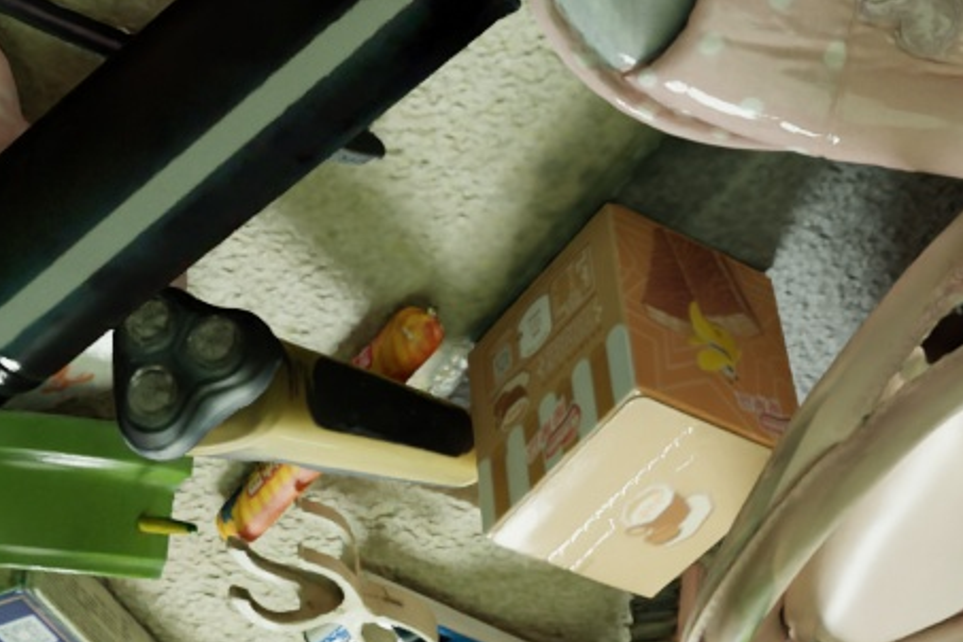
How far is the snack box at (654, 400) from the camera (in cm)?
71.1
